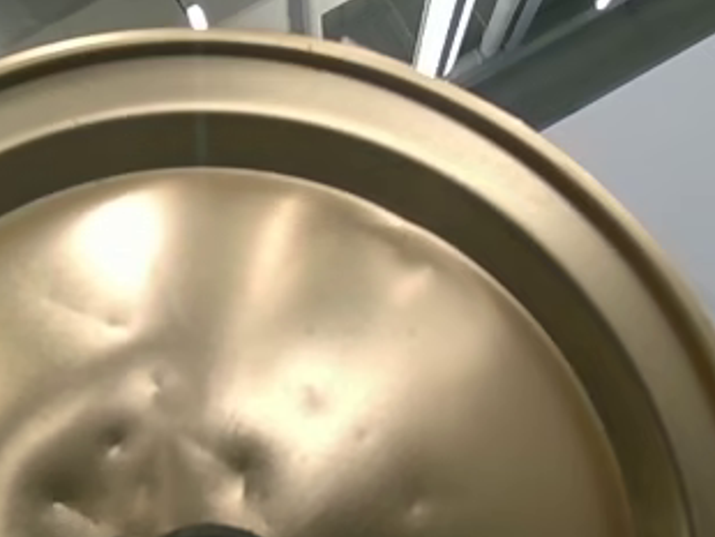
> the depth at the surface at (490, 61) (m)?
~3.825 metres
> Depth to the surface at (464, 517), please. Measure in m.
~0.137 metres
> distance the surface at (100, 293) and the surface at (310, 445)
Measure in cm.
~4.1 centimetres
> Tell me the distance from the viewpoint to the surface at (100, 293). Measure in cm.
~14.0 centimetres
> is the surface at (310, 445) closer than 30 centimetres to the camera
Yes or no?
yes
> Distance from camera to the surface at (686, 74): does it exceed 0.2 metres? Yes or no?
yes
